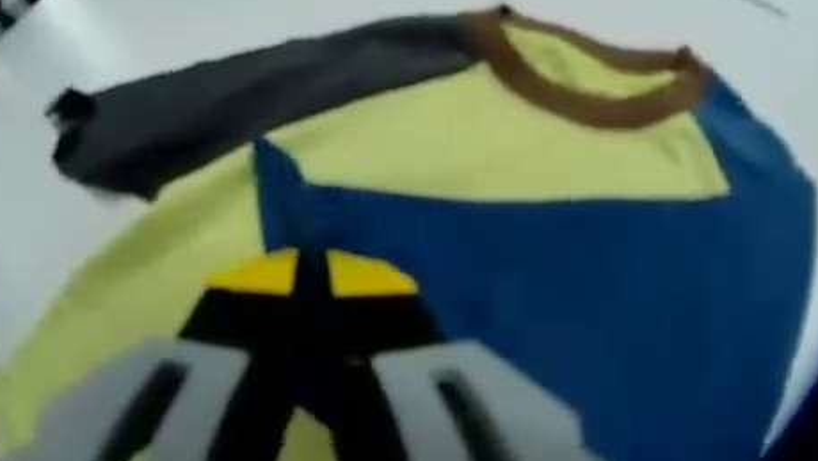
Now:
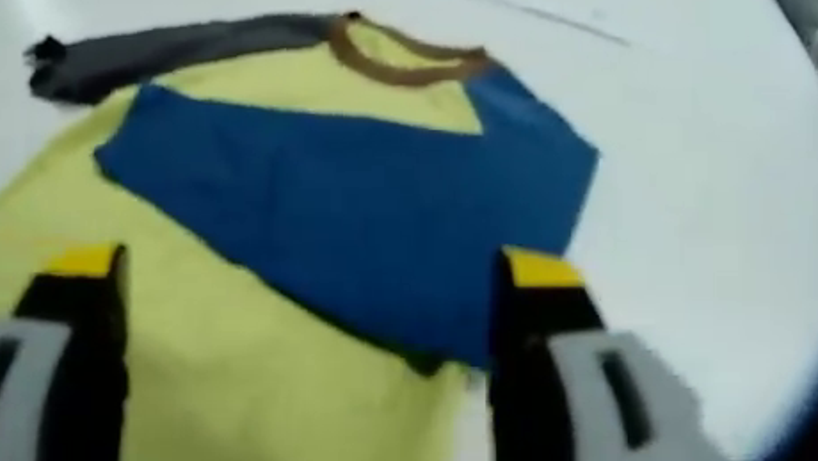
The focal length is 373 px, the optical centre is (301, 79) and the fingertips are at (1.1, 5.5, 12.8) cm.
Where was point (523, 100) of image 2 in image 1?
[747, 125]
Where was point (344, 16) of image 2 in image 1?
[491, 15]
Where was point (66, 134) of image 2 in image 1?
[109, 249]
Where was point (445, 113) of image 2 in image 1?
[686, 169]
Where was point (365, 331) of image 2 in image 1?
out of view
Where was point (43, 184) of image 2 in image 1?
[89, 327]
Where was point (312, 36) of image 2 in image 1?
[455, 53]
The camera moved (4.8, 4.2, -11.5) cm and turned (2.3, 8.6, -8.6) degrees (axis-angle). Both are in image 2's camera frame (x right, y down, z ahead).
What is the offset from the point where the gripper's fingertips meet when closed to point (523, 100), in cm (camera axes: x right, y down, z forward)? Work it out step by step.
Match in image 1: (747, 125)
Lens distortion: too large to triangulate
Estimated depth ≈ 22.4 cm
Right of the camera ≈ 15.2 cm
Down from the camera ≈ 1.5 cm
From the fingertips = (right, down, depth) - fingertips = (15.2, 1.5, 22.4) - (1.1, 5.5, 12.8) = (14.1, -4.0, 9.6) cm
Between the fingers? no
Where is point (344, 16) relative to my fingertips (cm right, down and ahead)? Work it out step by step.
Match in image 1: (491, 15)
Lens distortion: too large to triangulate
Estimated depth ≈ 33.3 cm
Right of the camera = (x - centre x) × depth / focal length = (344 - 301) × 33.3 / 373 = 3.8 cm
Down from the camera = (y - centre y) × depth / focal length = (16 - 79) × 33.3 / 373 = -5.6 cm
From the fingertips = (right, down, depth) - fingertips = (3.8, -5.6, 33.3) - (1.1, 5.5, 12.8) = (2.7, -11.1, 20.5) cm
Between the fingers? no
